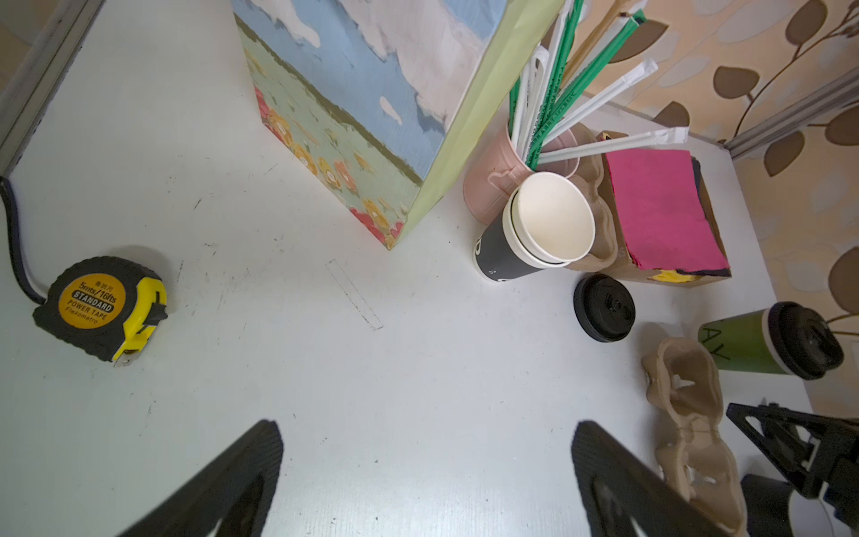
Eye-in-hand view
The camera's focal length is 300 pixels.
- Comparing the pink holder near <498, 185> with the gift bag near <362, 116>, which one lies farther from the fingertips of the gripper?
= pink holder
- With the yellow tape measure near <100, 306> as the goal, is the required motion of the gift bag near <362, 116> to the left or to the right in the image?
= left
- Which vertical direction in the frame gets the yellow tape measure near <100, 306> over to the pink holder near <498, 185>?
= up
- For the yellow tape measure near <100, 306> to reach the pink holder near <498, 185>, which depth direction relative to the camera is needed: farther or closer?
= farther
